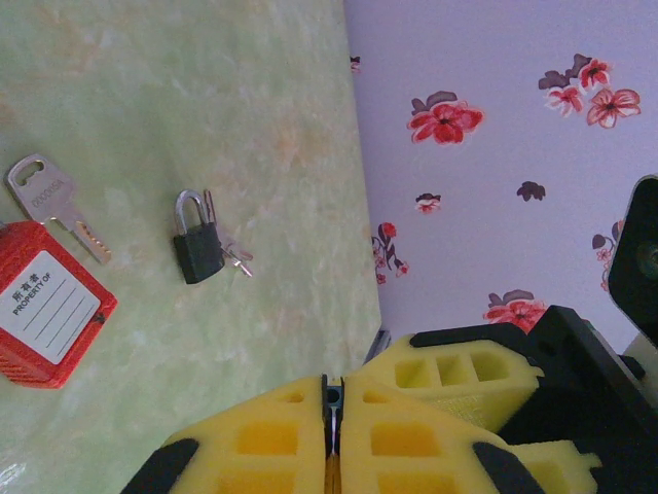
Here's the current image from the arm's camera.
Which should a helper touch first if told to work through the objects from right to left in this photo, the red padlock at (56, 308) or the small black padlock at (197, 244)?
The small black padlock
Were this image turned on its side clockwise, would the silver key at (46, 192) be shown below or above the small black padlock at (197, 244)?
Above
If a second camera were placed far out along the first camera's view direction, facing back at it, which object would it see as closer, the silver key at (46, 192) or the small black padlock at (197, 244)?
The small black padlock
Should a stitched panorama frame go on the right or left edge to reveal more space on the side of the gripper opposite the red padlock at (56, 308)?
Right
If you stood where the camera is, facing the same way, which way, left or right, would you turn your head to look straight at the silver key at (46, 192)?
Left
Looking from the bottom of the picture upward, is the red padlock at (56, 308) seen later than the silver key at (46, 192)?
No
